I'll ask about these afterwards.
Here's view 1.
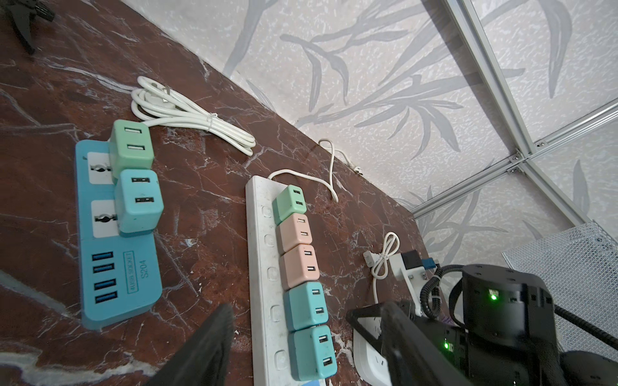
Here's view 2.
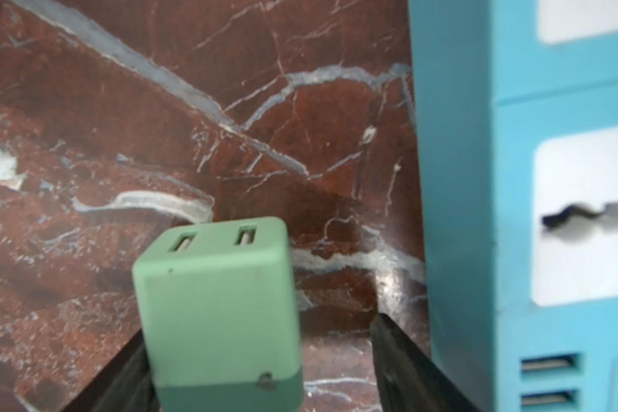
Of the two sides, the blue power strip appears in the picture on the right.
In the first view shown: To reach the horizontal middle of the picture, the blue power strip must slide right.
